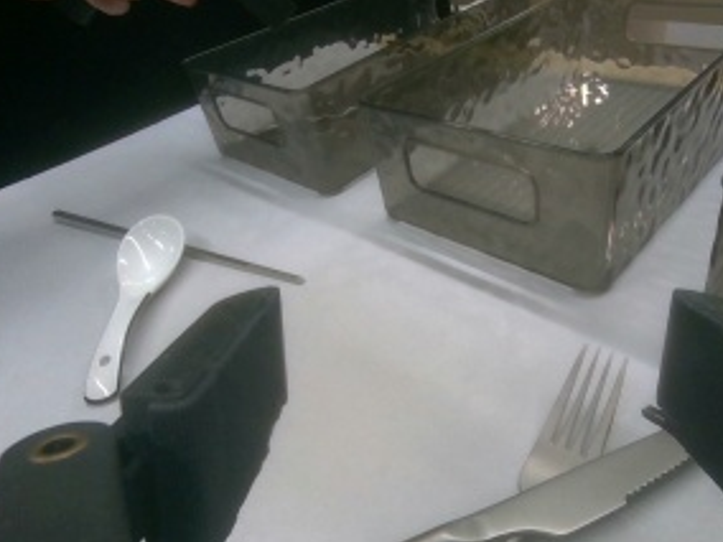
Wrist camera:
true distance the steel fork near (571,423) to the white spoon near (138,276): 10 in
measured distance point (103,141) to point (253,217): 13 in
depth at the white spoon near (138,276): 14 in
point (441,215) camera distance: 12 in
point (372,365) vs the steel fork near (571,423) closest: The steel fork near (571,423)
